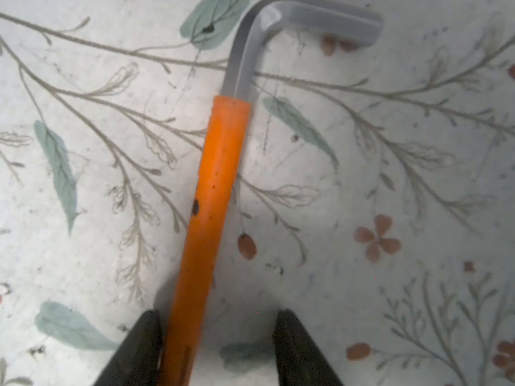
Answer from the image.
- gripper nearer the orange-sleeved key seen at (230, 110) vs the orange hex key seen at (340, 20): The orange-sleeved key
